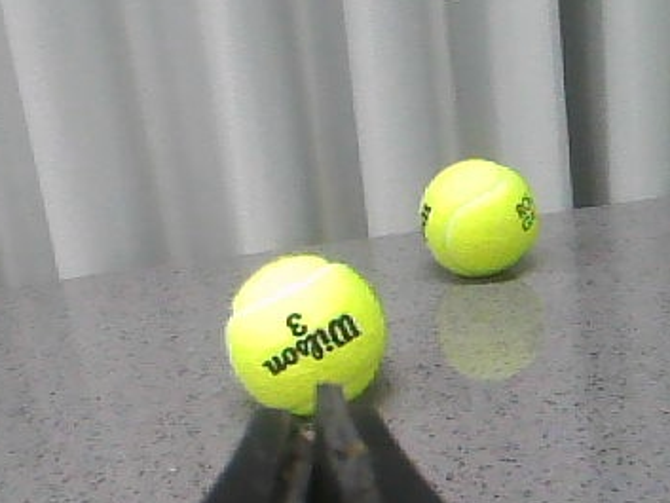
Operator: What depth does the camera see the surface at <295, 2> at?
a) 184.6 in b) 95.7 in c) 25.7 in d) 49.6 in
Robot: c)
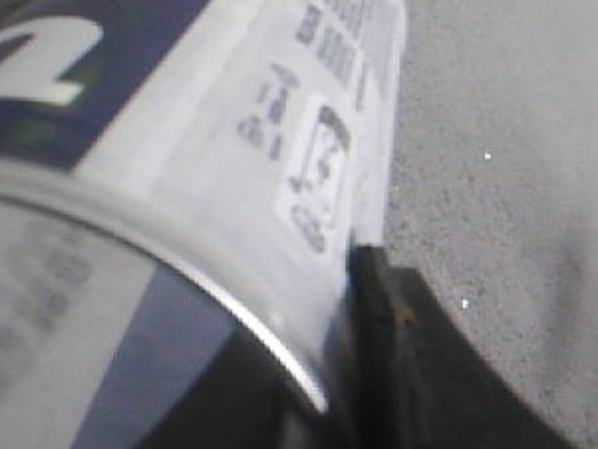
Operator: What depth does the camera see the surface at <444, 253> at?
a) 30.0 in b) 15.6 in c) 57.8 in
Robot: b)
